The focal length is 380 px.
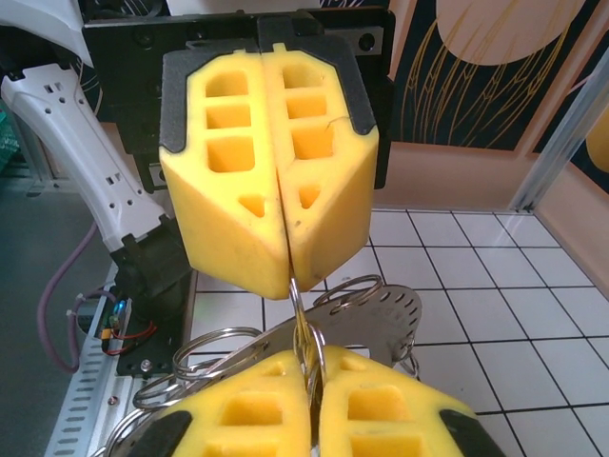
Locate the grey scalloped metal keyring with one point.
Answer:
(381, 307)

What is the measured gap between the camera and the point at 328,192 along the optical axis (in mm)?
78

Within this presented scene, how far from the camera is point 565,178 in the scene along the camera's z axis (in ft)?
2.609

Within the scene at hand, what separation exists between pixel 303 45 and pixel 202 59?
0.028 metres

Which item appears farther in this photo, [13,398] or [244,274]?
[13,398]

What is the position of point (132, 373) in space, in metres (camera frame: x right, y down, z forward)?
(-0.204, 0.168, 0.445)

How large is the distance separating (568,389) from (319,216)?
1.998 feet

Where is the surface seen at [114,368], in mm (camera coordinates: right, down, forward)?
(-229, 165, 451)

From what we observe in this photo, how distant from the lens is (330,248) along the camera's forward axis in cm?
8.4

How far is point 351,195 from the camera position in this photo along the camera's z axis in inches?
3.30

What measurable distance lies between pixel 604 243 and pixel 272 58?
0.845m

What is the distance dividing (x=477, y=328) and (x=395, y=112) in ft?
1.337

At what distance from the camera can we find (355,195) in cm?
8.5

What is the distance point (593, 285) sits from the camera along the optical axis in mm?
678

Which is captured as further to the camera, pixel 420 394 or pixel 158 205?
pixel 158 205

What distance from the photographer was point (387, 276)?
24.67 inches

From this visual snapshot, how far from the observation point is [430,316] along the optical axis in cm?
57.7

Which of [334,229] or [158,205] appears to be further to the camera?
[158,205]
